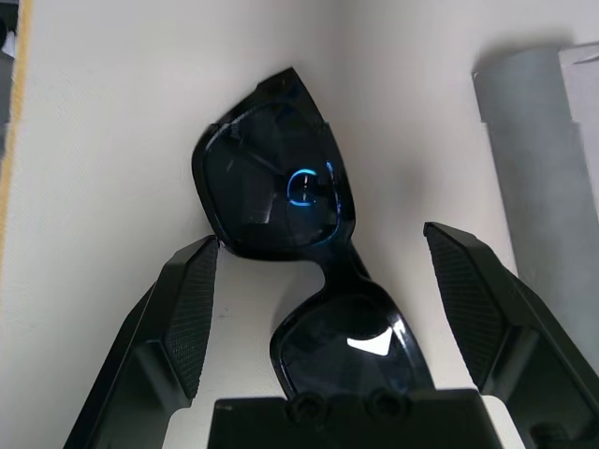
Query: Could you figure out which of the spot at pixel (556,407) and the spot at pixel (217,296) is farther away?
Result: the spot at pixel (217,296)
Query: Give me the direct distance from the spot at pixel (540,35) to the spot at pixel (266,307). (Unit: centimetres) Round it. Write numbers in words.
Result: eighteen centimetres
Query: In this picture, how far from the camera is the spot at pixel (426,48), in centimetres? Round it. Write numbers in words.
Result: seventeen centimetres
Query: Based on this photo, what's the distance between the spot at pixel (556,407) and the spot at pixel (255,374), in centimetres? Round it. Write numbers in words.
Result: eleven centimetres
